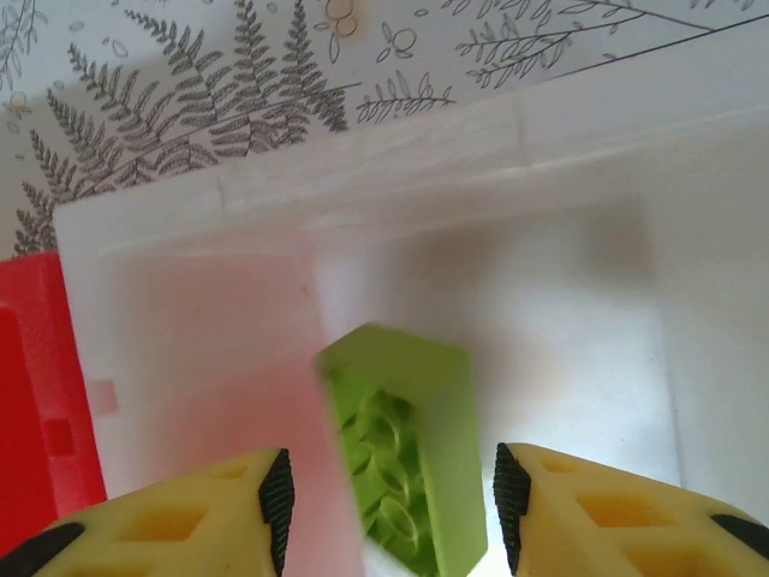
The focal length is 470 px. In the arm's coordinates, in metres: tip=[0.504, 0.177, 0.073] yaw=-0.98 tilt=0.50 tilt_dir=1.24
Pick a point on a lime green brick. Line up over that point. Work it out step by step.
Lime green brick: at (401, 396)
Going straight down, the gripper lands at: (406, 450)
Offset right in the image ≈ 0.000 m
Offset up in the image ≈ 0.013 m
Image right, in the arm's axes = (cos(yaw), sin(yaw)) = (cos(-0.98), sin(-0.98)) = (0.557, -0.830)
Image up, in the arm's axes = (-sin(yaw), cos(yaw)) = (0.830, 0.557)
Move = offset right × image right + offset up × image up = 0.000 × (0.557, -0.830) + 0.013 × (0.830, 0.557) = (0.011, 0.007) m
Goal = tip + move = (0.504, 0.177) + (0.011, 0.007) = (0.515, 0.184) m
Length of the move = √(0.011² + 0.007²) = 0.013 m
Lined up to begin with (within 0.02 m)? 0.013 < 0.02, so yes
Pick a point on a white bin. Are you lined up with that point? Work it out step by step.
White bin: at (567, 228)
Going straight down, the gripper lands at: (406, 450)
Offset right in the image ≈ 0.035 m
Offset up in the image ≈ 0.049 m
Image right, in the arm's axes = (cos(yaw), sin(yaw)) = (cos(-0.98), sin(-0.98)) = (0.557, -0.830)
Image up, in the arm's axes = (-sin(yaw), cos(yaw)) = (0.830, 0.557)
Move = offset right × image right + offset up × image up = 0.035 × (0.557, -0.830) + 0.049 × (0.830, 0.557) = (0.060, -0.002) m
Goal = tip + move = (0.504, 0.177) + (0.060, -0.002) = (0.564, 0.175) m
Length of the move = √(0.060² + (-0.002)²) = 0.060 m
Lined up (within 0.02 m)? 0.060 ≥ 0.02, so no
